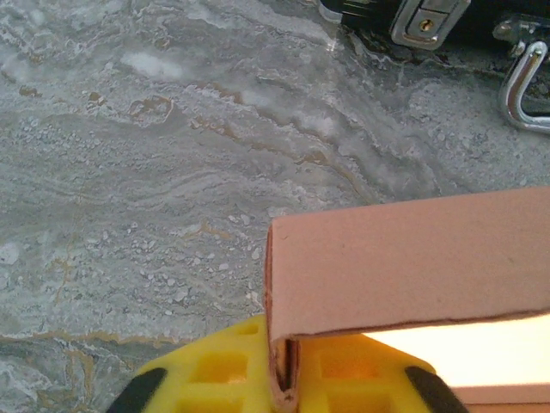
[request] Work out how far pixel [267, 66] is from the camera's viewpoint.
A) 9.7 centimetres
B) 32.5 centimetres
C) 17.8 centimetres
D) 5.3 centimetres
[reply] C
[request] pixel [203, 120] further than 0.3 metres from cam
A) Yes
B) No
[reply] B
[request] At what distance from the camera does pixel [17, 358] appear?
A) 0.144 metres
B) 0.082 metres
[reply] A
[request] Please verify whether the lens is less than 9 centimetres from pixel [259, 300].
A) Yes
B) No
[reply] B
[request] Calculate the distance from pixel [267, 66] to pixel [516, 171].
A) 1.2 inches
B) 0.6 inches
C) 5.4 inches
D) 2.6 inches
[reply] C
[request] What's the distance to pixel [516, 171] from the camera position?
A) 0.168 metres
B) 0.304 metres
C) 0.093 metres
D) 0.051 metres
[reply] A
